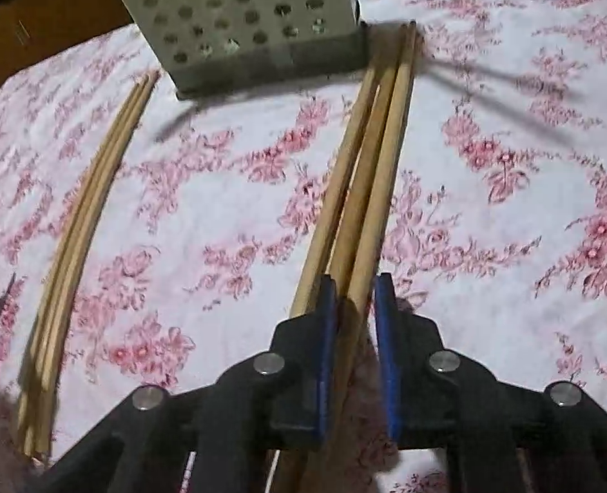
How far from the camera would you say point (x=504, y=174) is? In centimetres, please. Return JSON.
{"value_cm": 14.9}
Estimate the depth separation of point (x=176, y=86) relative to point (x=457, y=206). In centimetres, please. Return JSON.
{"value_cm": 9.4}
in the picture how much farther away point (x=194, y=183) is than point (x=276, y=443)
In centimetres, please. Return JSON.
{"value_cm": 12.7}
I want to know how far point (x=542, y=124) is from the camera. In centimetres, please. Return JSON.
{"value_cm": 15.5}
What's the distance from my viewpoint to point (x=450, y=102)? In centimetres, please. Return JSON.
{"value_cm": 17.9}
